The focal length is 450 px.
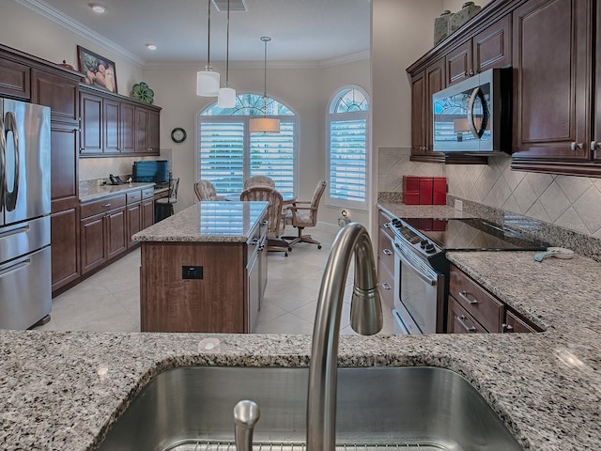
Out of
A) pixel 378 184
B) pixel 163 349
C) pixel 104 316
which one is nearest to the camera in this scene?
pixel 163 349

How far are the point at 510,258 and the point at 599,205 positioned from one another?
474mm

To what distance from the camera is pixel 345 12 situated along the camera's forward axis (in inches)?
202

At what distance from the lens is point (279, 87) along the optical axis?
779 centimetres

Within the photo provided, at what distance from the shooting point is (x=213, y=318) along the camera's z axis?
269 centimetres

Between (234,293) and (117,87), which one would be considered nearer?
(234,293)

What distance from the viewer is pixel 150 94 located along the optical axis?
24.2ft

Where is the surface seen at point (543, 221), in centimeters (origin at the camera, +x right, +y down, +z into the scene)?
(141, -2, 262)

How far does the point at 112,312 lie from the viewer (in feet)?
12.7

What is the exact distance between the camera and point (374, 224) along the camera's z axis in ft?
14.9

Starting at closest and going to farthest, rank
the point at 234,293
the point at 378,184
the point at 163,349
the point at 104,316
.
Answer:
the point at 163,349 < the point at 234,293 < the point at 104,316 < the point at 378,184

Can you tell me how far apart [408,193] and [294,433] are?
3519 millimetres

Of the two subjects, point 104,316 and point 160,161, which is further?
point 160,161

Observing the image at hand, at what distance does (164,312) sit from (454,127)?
2.22 metres

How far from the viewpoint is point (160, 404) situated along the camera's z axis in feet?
3.22

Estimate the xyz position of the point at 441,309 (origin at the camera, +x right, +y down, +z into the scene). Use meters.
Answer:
(0.75, 0.44, 2.38)

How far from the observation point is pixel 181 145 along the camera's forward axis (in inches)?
313

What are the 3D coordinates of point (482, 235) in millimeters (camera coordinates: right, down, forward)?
(1094, 59, 2717)

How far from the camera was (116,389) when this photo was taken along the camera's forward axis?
84cm

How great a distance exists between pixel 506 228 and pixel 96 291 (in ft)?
12.3

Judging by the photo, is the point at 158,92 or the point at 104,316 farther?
the point at 158,92

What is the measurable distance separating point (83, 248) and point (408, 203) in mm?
3337

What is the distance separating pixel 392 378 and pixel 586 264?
1498 mm
